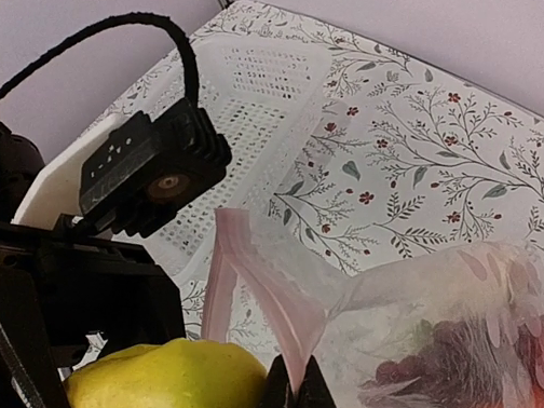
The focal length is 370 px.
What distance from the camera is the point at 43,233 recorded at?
13.5 cm

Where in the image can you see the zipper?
(256,279)

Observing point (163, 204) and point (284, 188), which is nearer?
point (163, 204)

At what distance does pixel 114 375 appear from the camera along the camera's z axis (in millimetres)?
89

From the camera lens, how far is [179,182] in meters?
0.124

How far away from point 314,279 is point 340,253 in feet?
0.136

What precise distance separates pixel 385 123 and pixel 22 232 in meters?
0.444

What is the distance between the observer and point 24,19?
0.581m

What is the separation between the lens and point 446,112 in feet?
1.448

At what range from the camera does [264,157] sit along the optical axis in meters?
0.498

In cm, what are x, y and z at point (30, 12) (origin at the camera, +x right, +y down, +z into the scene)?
(-51.1, -38.7, 58.1)

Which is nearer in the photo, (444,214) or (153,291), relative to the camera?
(153,291)

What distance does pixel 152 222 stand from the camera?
5.47 inches

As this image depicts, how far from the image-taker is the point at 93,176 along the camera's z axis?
0.382ft

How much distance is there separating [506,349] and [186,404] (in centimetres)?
33.6

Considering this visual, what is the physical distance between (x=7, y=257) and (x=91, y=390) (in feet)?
0.213

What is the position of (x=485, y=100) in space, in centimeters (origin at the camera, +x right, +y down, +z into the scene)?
(28.7, -13.6, 42.5)

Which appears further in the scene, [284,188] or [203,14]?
[203,14]
